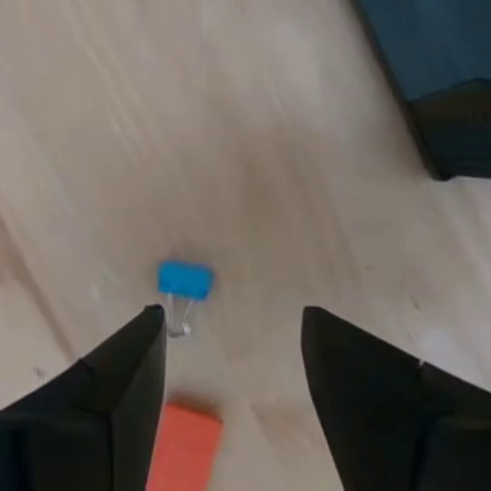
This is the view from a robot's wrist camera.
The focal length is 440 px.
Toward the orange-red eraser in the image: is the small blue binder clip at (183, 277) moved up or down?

down

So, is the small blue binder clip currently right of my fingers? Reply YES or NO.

NO.

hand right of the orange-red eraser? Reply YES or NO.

YES.

